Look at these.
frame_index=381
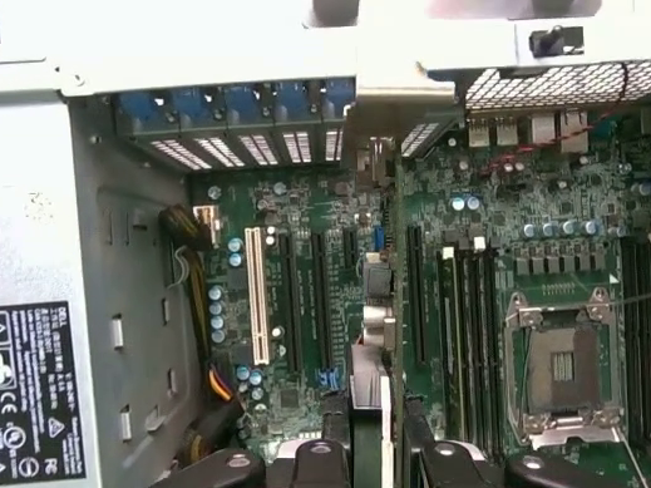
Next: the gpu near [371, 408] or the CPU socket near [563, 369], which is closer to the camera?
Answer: The gpu
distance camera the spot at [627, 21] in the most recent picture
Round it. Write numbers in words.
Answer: Seven inches
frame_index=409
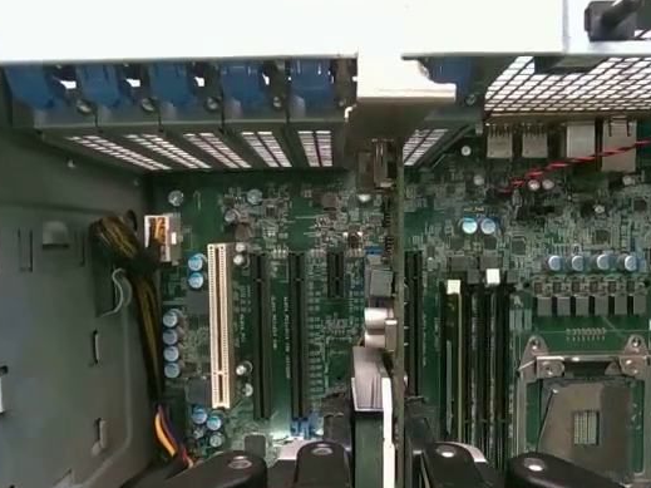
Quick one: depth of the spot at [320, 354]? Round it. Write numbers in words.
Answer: Ten inches
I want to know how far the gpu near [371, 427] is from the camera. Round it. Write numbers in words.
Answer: Five inches
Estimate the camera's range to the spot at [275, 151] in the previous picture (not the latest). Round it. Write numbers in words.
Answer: Eleven inches
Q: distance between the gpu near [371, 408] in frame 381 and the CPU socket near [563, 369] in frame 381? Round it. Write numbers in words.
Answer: Nine inches
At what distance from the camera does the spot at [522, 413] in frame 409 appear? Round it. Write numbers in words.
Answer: Ten inches
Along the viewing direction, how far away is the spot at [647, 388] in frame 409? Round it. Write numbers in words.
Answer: Ten inches
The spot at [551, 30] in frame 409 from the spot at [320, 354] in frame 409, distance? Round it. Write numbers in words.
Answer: Eight inches
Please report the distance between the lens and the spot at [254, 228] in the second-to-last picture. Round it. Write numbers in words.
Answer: Twelve inches
